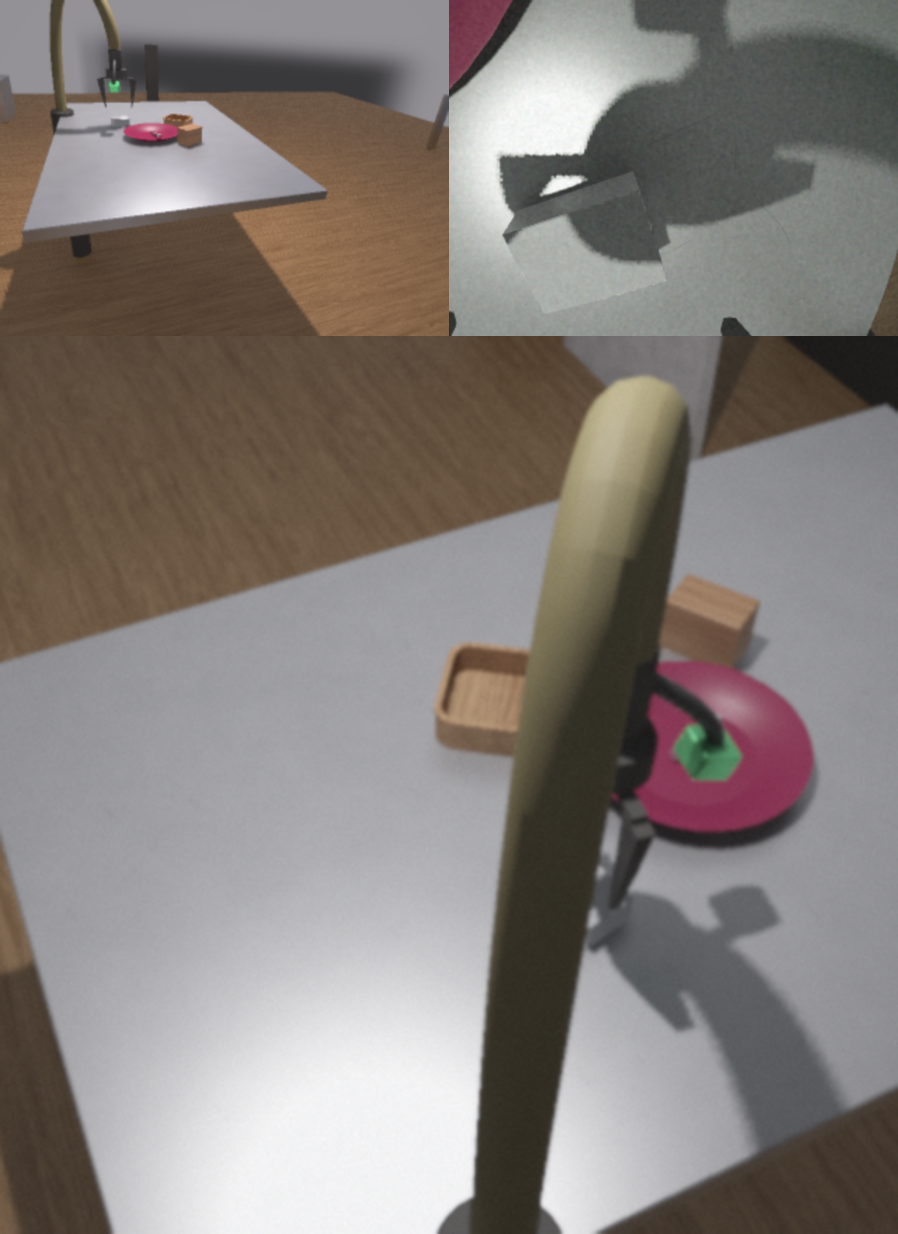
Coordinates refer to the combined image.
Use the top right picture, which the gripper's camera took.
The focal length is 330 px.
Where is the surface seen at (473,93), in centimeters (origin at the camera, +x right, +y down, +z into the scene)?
(-9.1, -3.8, 12.9)

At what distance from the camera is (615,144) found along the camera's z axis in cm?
15.0

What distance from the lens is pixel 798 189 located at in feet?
0.582

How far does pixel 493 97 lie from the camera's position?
132 millimetres

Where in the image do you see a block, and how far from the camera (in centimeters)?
(586, 245), 12.9 centimeters

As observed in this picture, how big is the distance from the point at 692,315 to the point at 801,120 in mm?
130

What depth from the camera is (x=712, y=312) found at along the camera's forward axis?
189 millimetres

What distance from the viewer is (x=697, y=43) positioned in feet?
0.480

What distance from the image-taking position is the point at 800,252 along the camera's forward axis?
0.190 metres

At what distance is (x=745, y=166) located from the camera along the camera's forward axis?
6.57 inches

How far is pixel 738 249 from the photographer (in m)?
0.179

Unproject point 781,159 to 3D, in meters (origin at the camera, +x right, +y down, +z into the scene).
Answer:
(0.059, -0.005, 0.170)
